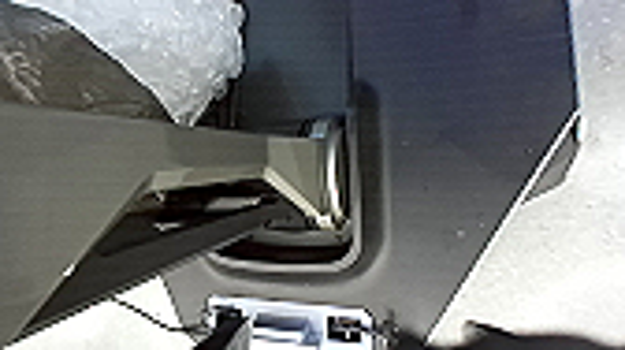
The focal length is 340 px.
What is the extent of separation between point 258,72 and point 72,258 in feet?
1.247

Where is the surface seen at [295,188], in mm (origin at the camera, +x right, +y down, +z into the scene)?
(-13, 11, 278)

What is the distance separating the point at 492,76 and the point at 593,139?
0.341m

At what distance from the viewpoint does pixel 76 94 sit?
0.903 feet

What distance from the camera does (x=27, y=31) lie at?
25.1 cm

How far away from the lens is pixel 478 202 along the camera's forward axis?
347 millimetres

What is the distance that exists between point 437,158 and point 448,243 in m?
0.091

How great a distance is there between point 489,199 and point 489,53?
0.155 m

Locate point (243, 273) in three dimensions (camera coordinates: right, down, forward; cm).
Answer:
(-8.8, 12.8, 43.7)

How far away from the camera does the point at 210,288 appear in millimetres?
461

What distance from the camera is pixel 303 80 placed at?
0.440 meters

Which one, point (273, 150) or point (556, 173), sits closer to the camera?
point (273, 150)

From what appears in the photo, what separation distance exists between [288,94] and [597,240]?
0.557m

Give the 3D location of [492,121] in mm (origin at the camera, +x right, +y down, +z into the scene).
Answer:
(190, -57, 352)

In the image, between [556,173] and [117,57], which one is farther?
[556,173]

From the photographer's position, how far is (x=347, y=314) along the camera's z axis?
37.8cm

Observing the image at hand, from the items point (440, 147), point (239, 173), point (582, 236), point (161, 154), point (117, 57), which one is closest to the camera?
point (161, 154)

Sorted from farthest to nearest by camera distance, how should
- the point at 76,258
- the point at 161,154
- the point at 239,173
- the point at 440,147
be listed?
the point at 440,147
the point at 239,173
the point at 161,154
the point at 76,258

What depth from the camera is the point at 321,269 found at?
37.9 centimetres

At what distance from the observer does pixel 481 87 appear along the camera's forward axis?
358 millimetres

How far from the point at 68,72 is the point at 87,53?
2.1 centimetres

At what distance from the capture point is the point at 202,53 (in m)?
0.354

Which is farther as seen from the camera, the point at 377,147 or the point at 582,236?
the point at 582,236
